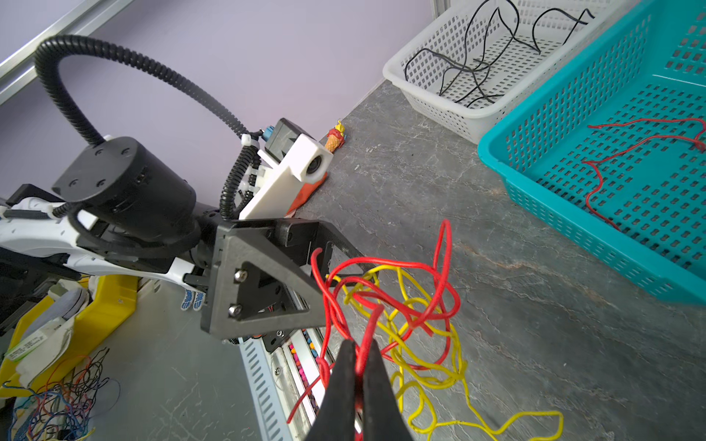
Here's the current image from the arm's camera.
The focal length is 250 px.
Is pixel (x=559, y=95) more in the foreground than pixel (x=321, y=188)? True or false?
true
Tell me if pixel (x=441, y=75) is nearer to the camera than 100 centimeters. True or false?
true
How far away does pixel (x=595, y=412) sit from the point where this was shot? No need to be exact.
24 centimeters
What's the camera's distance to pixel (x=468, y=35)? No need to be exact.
53 centimeters
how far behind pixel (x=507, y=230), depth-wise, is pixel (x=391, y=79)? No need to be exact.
11 centimeters
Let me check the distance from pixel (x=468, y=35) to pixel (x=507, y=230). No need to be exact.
42 centimeters
